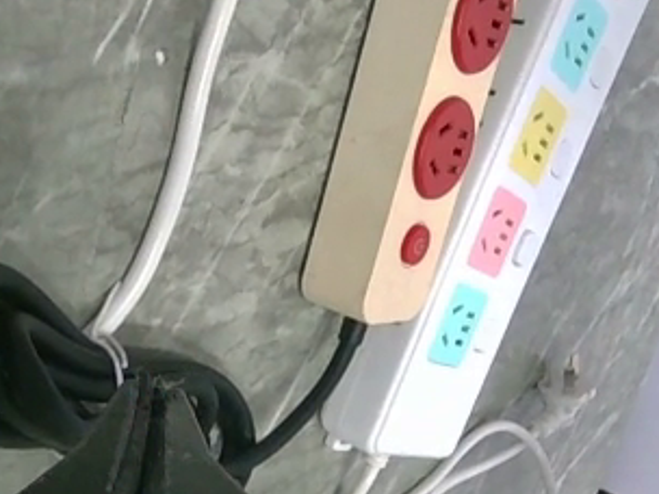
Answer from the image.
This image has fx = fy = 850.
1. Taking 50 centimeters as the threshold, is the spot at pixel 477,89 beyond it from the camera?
nope
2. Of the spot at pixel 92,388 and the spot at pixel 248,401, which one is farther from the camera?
The spot at pixel 248,401 is further away.
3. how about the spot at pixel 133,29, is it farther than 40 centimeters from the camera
nope
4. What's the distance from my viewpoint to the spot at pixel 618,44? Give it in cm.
Its depth is about 39.8 centimeters.
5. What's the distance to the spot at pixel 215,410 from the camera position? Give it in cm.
27.9 centimeters, roughly.
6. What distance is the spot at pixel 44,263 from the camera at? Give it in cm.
The depth is 22.6 centimeters.
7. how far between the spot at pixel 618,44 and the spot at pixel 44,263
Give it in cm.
It's about 28.1 centimeters.
